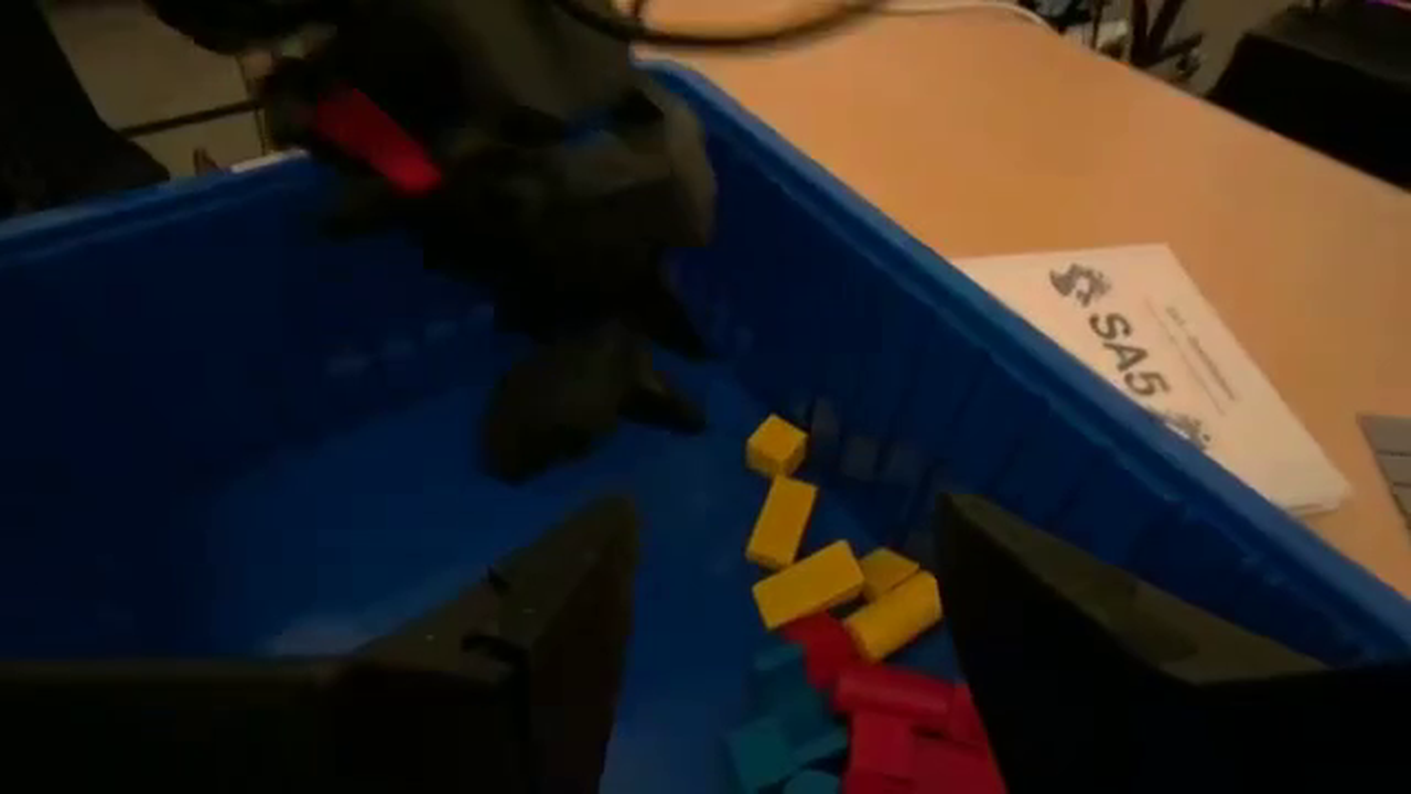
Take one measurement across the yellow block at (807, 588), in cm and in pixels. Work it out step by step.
Actual size: about 6.6 cm
Opposite edges: (759, 612), (856, 564)
Apparent size = sqrt((856 - 759)^2 + (612 - 564)^2) = 108 px
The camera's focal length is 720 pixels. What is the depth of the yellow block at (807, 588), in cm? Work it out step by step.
Distance from the camera = focal length * actual size / apparent size = 720 * 6.6 / 108 = 44.0 cm
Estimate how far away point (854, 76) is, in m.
0.94
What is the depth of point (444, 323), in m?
0.51
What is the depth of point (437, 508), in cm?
48.1
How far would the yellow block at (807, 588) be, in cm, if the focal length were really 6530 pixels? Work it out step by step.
Distance from the camera = focal length * actual size / apparent size = 6530 * 6.6 / 108 = 399.1 cm
